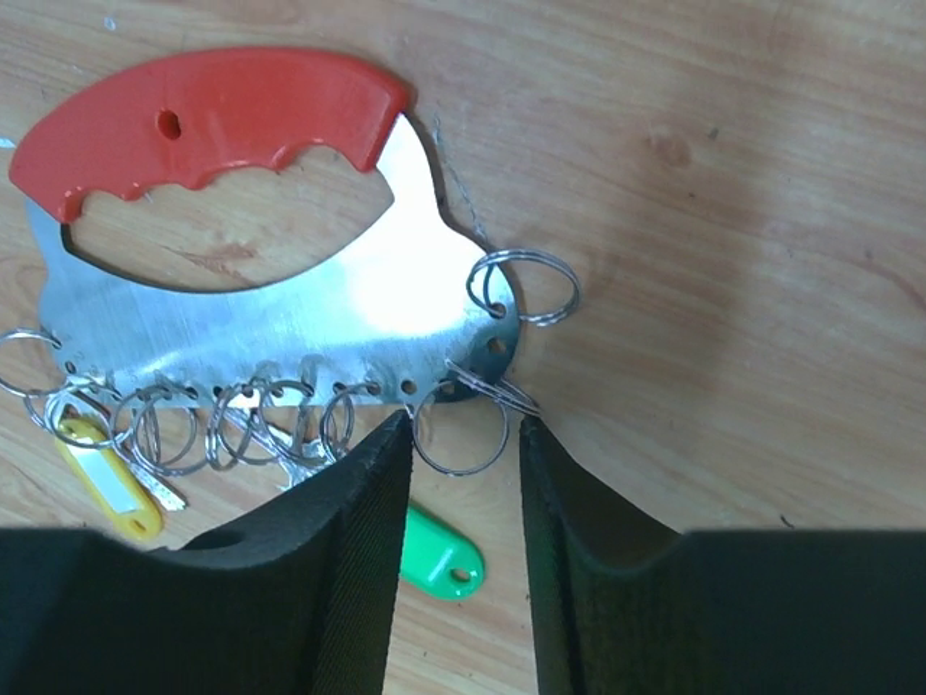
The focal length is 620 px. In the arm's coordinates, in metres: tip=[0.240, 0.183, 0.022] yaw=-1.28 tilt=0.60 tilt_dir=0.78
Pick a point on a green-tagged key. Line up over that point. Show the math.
Green-tagged key: at (442, 558)
Spot straight below the gripper: (474, 413)
Offset right in the picture ≈ -0.009 m
Offset up in the picture ≈ -0.045 m
Picture right, in the arm's axes = (cos(yaw), sin(yaw)) = (cos(-1.28), sin(-1.28)) = (0.287, -0.958)
Picture up, in the arm's axes = (-sin(yaw), cos(yaw)) = (0.958, 0.287)
Move = offset right × picture right + offset up × picture up = -0.009 × (0.287, -0.958) + (-0.045) × (0.958, 0.287) = (-0.046, -0.004) m
Goal = tip + move = (0.240, 0.183) + (-0.046, -0.004) = (0.194, 0.179) m
Length of the move = √((-0.046)² + (-0.004)²) = 0.046 m
Lined up to begin with (within 0.02 m)? 0.046 ≥ 0.02, so no
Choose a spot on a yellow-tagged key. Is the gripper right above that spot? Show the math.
Yellow-tagged key: at (126, 503)
Spot straight below the gripper: (474, 413)
Offset right in the picture ≈ -0.125 m
Offset up in the picture ≈ -0.052 m
Picture right, in the arm's axes = (cos(yaw), sin(yaw)) = (cos(-1.28), sin(-1.28)) = (0.287, -0.958)
Picture up, in the arm's axes = (-sin(yaw), cos(yaw)) = (0.958, 0.287)
Move = offset right × picture right + offset up × picture up = -0.125 × (0.287, -0.958) + (-0.052) × (0.958, 0.287) = (-0.086, 0.105) m
Goal = tip + move = (0.240, 0.183) + (-0.086, 0.105) = (0.154, 0.288) m
Length of the move = √((-0.086)² + 0.105²) = 0.136 m
Lined up (within 0.02 m)? 0.136 ≥ 0.02, so no
